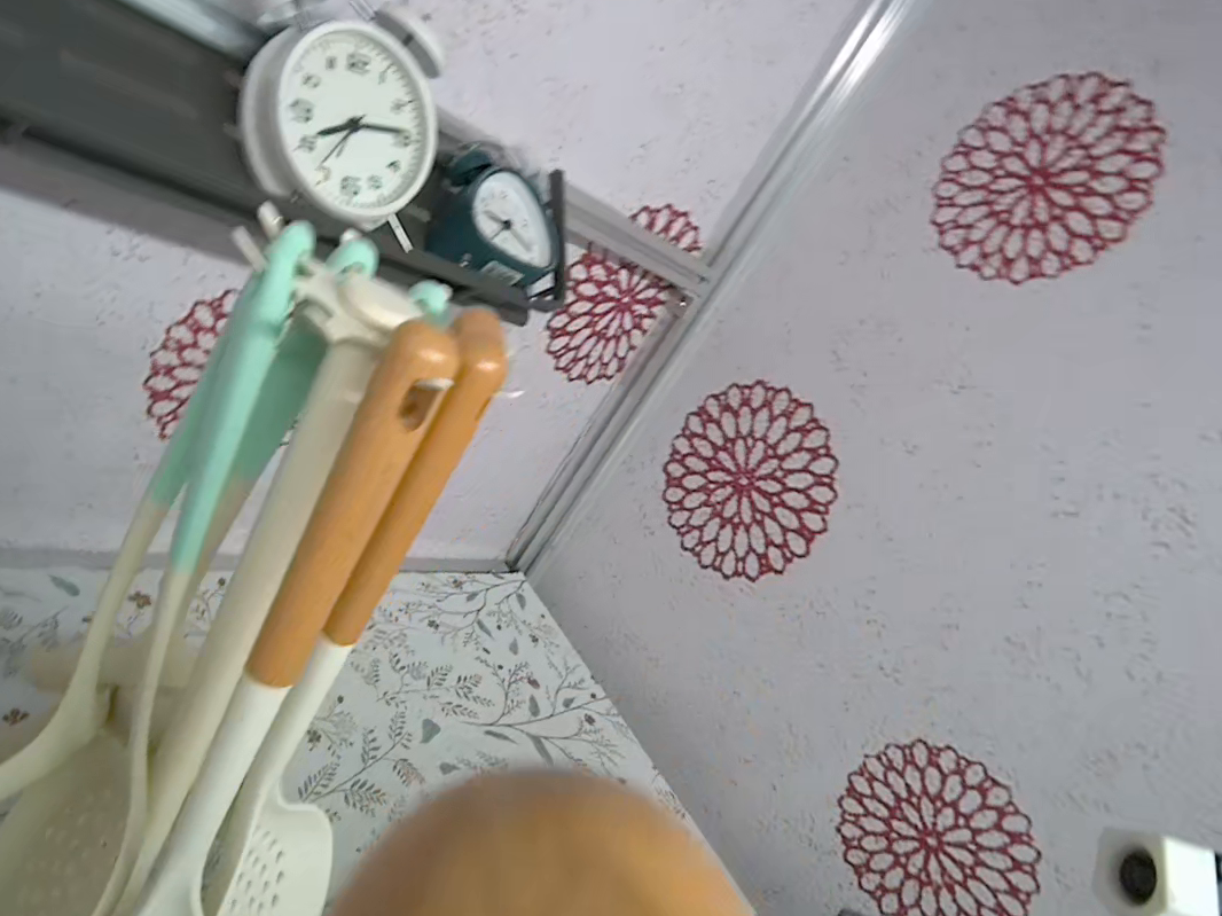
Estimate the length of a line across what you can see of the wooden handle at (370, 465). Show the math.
Actual span ≈ 12.6 cm
Endpoints: (265, 685), (436, 328)
Apparent span = √((436 - 265)² + (685 - 328)²) = 396 px
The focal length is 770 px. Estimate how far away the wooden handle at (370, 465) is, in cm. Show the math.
Depth = focal length × actual span / apparent span = 770 × 12.6 / 396 = 24.5 cm
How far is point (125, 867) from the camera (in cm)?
29.9
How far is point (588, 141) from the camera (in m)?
0.674
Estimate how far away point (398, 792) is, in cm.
62.5
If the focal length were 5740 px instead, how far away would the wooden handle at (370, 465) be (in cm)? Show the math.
Depth = focal length × actual span / apparent span = 5740 × 12.6 / 396 = 182.6 cm
